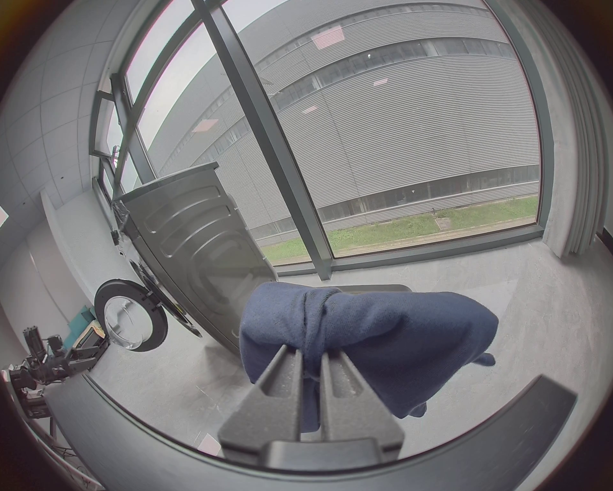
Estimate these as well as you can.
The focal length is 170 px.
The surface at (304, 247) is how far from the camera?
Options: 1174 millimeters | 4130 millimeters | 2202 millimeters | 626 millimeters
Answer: 1174 millimeters
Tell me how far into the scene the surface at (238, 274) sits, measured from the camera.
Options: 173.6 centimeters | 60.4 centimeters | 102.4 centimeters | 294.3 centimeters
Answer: 60.4 centimeters
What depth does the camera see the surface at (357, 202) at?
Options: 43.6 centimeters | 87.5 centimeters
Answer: 87.5 centimeters
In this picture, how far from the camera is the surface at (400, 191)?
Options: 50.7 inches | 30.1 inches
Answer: 30.1 inches
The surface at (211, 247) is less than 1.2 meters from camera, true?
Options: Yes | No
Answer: Yes
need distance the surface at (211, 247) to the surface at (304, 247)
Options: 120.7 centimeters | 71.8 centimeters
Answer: 71.8 centimeters
